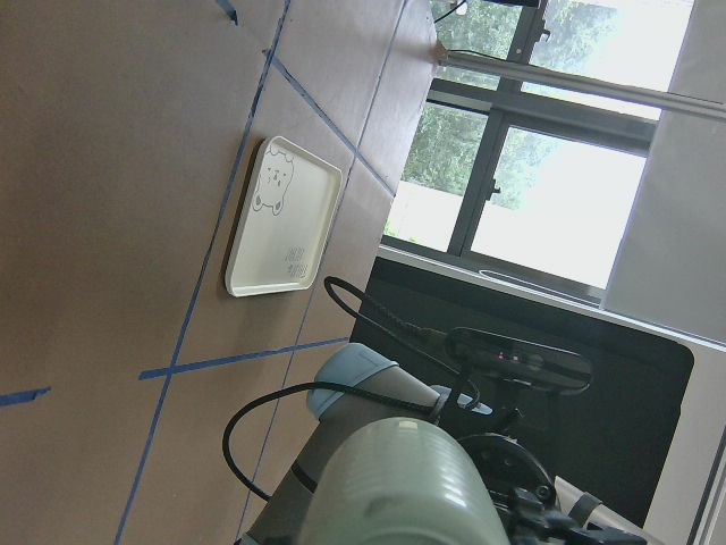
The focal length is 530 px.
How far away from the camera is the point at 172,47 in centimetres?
47.9

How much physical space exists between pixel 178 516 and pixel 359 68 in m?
0.765

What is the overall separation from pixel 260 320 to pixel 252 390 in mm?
134

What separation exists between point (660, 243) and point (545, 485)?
223.4 centimetres

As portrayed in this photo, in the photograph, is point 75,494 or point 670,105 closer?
point 75,494

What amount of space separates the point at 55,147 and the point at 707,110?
134.4 centimetres

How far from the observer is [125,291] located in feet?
1.695

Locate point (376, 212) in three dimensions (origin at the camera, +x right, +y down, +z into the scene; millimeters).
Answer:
(30, -152, 1281)

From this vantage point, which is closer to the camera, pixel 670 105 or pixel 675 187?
pixel 670 105

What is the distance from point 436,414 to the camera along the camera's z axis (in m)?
0.413

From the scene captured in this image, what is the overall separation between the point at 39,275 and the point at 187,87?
223 mm

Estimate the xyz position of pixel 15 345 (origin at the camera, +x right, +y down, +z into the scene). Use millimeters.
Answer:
(-274, 55, 413)

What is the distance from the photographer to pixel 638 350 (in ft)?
6.374

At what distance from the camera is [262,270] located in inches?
30.97

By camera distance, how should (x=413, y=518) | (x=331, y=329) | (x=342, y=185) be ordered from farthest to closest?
1. (x=331, y=329)
2. (x=342, y=185)
3. (x=413, y=518)

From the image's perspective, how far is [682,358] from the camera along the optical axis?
190.2 centimetres

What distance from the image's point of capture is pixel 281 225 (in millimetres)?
805

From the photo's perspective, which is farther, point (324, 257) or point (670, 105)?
point (670, 105)

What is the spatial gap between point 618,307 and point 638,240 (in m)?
0.295

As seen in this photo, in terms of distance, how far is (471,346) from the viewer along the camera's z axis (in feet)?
1.163

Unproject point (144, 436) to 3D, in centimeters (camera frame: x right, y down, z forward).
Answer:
(-25.8, 19.0, 62.2)

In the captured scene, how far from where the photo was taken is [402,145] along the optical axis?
4.342 ft

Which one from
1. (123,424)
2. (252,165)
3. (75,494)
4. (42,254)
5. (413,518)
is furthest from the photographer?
(252,165)
